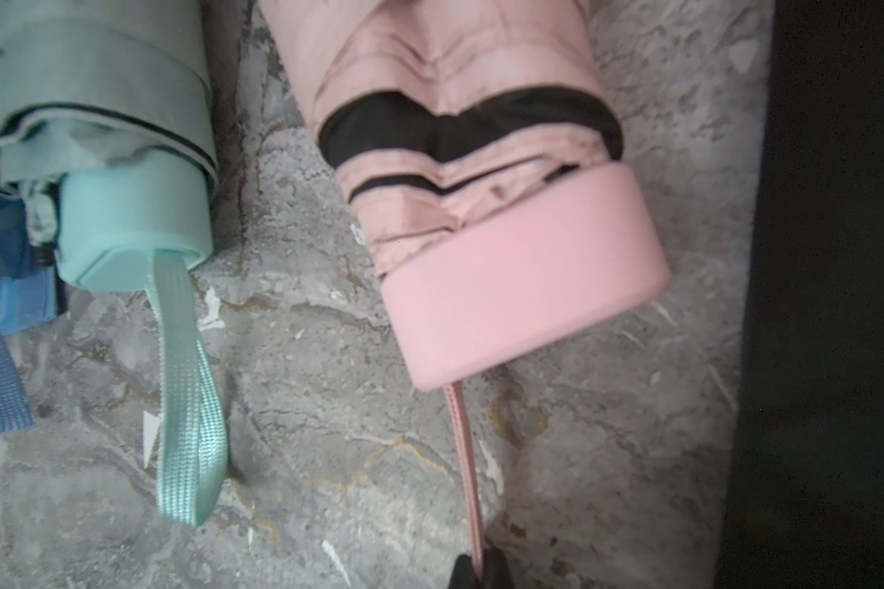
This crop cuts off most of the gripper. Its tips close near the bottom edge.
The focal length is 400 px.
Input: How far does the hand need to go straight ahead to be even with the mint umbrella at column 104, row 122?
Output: about 1.8 in
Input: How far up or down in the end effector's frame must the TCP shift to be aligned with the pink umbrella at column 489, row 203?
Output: up: 3.1 in
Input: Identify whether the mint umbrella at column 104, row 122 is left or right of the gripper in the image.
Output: left
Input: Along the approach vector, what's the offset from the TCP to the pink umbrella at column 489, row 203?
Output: about 0.4 in
